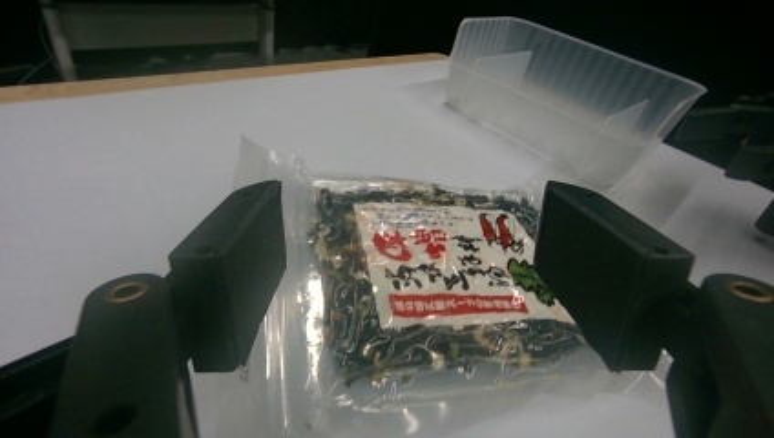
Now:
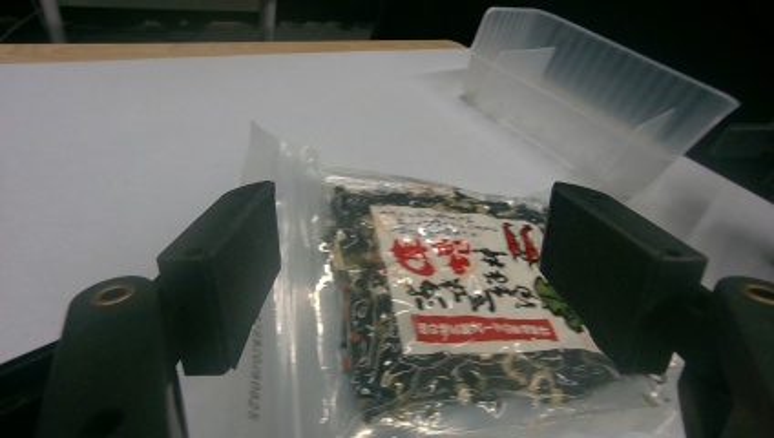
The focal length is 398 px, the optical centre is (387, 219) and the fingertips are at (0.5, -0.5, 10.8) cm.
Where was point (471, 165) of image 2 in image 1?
[453, 164]
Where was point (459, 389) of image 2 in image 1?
[433, 356]
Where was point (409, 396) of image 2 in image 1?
[387, 363]
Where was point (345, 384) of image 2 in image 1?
[328, 355]
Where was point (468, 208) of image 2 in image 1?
[446, 202]
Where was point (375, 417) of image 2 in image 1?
[355, 381]
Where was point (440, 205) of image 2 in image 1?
[420, 200]
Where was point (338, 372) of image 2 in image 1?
[322, 345]
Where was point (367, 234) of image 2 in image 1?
[350, 228]
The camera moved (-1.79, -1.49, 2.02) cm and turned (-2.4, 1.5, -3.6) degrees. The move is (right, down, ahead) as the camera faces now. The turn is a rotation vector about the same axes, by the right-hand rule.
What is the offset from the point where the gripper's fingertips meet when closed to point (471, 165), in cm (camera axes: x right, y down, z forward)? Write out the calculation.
Same point in image 1: (453, 164)
Lens distortion: small
Corrected for the turn = (453, 164) rotated by (2.4, -1.5, 3.6) degrees = (447, 151)
Shift in x = 447 - 471 = -24 px
Pixels from centre = 447 - 387 = 60 px
Depth = (focal length × move right - pixels from centre × move ahead) / shift = (398 × (-1.79) - 60 × 2.02) / (-24) = (-712.42 - 121.2) / (-24) = -833.62 / (-24) = 34.7 cm
Right of the camera = (x - centre x) × depth / focal length = (471 - 387) × 34.7 / 398 = 7.3 cm
Down from the camera = (y - centre y) × depth / focal length = (165 - 219) × 34.7 / 398 = -4.7 cm
From the fingertips = (right, down, depth) - fingertips = (7.3, -4.7, 34.7) - (0.5, -0.5, 10.8) = (6.8, -4.2, 23.9) cm
If I closed now, would that point be between the fingertips? no
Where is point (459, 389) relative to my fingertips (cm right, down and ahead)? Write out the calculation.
Same point in image 1: (433, 356)
Lens distortion: small
Corrected for the turn = (433, 356) rotated by (2.4, -1.5, 3.6) degrees = (414, 340)
Shift in y = 340 - 389 = -49 px
Pixels from centre = 340 - 219 = 121 px
Depth = (focal length × move down - pixels from centre × move ahead) / shift = (398 × (-1.49) - 121 × 2.02) / (-49) = (-593.02 - 244.42) / (-49) = -837.44 / (-49) = 17.1 cm
Right of the camera = (x - centre x) × depth / focal length = (459 - 387) × 17.1 / 398 = 3.1 cm
Down from the camera = (y - centre y) × depth / focal length = (389 - 219) × 17.1 / 398 = 7.3 cm
From the fingertips = (right, down, depth) - fingertips = (3.1, 7.3, 17.1) - (0.5, -0.5, 10.8) = (2.6, 7.8, 6.3) cm
If I closed now, would that point be between the fingertips? no
